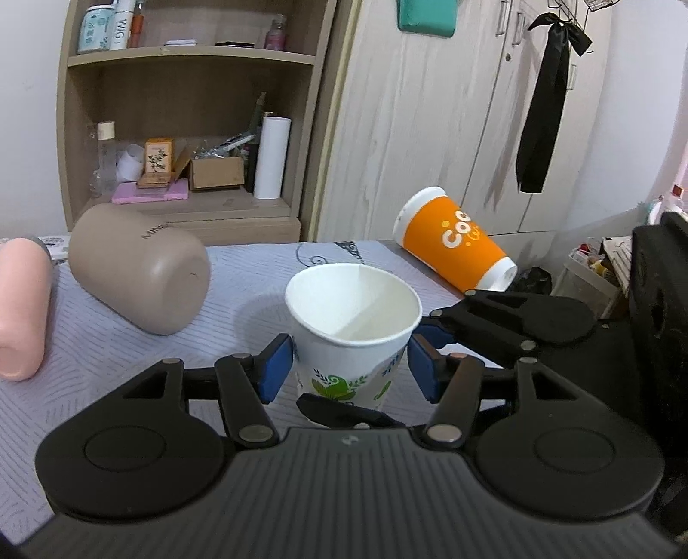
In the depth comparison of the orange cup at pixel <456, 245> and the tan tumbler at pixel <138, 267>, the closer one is the tan tumbler.
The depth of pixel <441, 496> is 1.7 inches.
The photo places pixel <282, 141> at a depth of 24.6 inches.
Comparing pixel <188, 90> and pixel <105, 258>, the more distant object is pixel <188, 90>.
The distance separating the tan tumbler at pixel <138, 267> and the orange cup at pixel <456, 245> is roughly 11.4 inches.
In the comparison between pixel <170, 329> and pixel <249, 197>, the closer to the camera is pixel <170, 329>.
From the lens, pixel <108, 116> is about 21.8 inches away.
